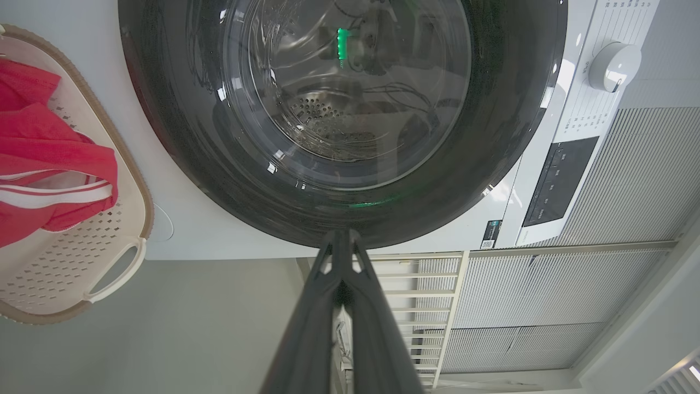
Give me the depth of the surface at (54, 204). In inches, please. Just the number.

10.9

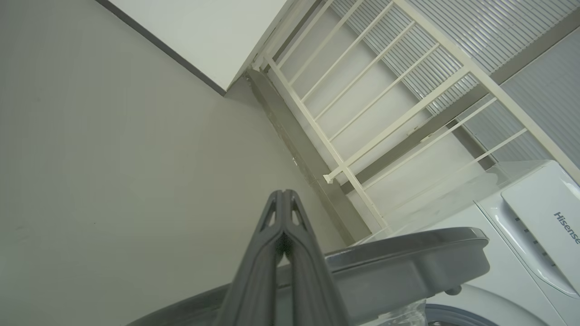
Give me the depth of the surface at (511, 198). In inches, please. Just the number.

13.6

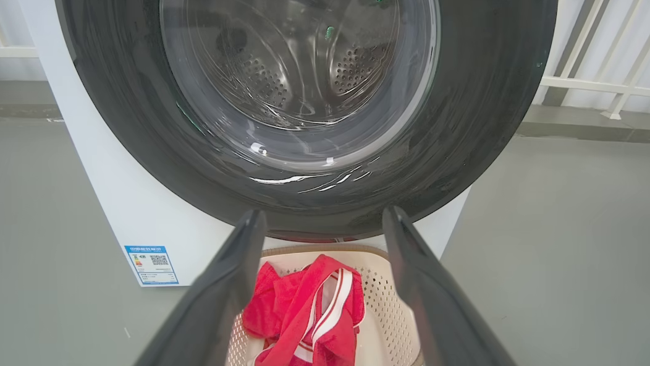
Give me the depth of the surface at (198, 88). In inches, please. Just the number.

15.0

